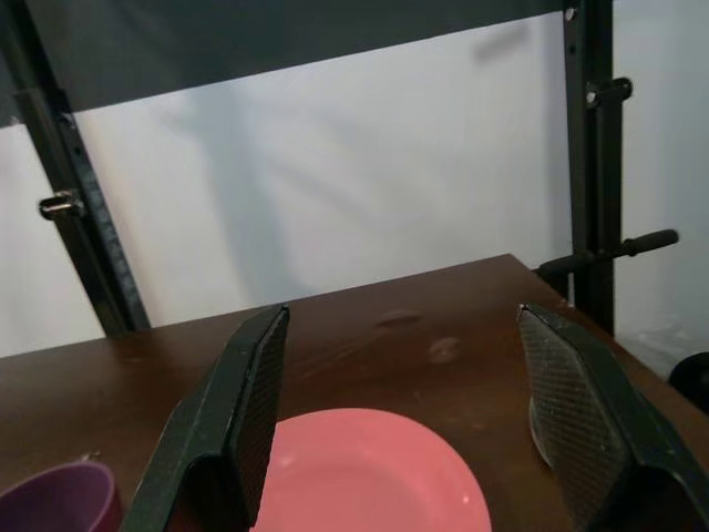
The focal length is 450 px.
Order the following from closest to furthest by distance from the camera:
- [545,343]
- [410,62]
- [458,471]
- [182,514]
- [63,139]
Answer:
[182,514], [545,343], [458,471], [63,139], [410,62]

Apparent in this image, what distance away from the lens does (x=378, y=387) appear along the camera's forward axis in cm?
39.2

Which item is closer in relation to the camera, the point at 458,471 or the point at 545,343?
the point at 545,343

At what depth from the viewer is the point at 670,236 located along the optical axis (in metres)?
0.76

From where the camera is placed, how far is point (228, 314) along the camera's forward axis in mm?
609

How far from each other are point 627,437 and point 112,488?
280 mm

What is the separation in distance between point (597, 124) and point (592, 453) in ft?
2.38

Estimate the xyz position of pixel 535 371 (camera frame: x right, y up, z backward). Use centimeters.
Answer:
(4.1, -2.5, -10.1)

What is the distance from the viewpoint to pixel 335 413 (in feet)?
1.13

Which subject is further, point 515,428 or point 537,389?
point 515,428

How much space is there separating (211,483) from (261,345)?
0.03 m

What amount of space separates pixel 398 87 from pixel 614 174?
0.40 m

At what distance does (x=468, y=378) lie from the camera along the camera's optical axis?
37.9 cm

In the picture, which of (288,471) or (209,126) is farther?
(209,126)

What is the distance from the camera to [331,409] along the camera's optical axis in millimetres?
376

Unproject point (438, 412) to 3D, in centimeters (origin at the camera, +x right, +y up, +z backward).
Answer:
(6.5, -11.7, -34.5)

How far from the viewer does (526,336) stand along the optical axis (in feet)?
0.35

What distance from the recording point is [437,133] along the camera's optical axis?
854mm

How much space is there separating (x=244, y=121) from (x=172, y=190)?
192 millimetres

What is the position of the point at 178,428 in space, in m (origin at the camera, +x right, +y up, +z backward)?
(-0.027, -0.026, -0.070)

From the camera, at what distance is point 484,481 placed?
276 millimetres

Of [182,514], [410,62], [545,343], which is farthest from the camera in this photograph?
[410,62]
